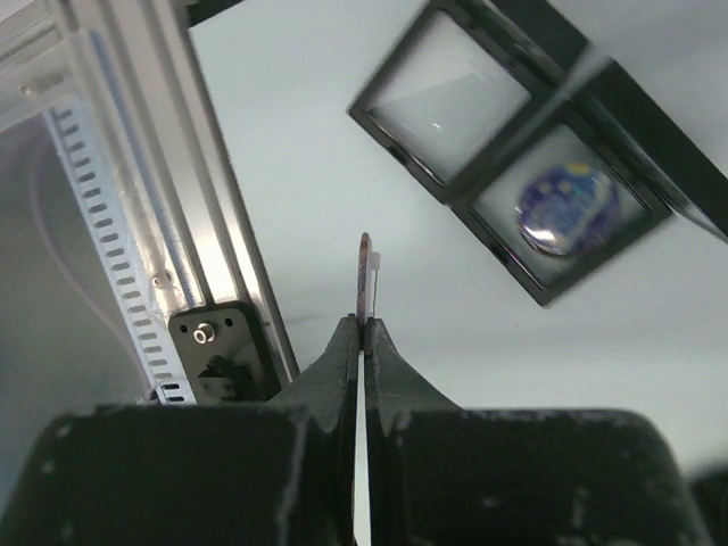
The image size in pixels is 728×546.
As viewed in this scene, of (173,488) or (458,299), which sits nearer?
(173,488)

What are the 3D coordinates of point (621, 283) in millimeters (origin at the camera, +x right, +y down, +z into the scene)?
(122, 3, 212)

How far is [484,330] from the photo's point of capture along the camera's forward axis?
243 mm

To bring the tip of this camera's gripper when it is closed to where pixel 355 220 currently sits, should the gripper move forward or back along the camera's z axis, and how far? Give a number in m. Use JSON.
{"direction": "forward", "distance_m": 0.101}

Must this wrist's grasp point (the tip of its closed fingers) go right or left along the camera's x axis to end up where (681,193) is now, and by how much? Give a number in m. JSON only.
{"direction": "right", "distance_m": 0.098}

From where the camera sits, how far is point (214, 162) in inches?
10.68

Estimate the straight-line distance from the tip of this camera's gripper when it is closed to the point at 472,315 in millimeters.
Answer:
111

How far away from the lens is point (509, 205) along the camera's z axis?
0.703 ft

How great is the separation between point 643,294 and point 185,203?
0.267 m

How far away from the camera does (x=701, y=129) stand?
0.184 metres

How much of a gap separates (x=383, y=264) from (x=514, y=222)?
7.5 centimetres

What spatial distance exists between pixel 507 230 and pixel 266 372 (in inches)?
7.14

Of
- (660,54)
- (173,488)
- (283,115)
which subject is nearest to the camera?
(173,488)

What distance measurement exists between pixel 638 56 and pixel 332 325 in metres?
0.205

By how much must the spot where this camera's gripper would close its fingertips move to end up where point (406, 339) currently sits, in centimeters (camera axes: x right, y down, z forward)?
(2.5, 1.9, 11.2)

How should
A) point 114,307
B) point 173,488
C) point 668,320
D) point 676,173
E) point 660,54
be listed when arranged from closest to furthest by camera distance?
point 173,488
point 676,173
point 660,54
point 668,320
point 114,307

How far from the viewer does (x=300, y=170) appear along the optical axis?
253 millimetres

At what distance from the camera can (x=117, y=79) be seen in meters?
0.276

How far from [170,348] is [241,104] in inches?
7.33

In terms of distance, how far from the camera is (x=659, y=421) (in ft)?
0.737

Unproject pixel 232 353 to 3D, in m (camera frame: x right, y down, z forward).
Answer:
(-0.093, 0.053, 0.306)

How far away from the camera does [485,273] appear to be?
23.3cm

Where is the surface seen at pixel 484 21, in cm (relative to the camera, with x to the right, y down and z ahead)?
(5.0, -11.0, 19.0)

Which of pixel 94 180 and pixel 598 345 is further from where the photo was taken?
pixel 94 180

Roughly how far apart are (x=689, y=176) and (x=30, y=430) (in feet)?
1.809

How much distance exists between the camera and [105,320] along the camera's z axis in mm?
346
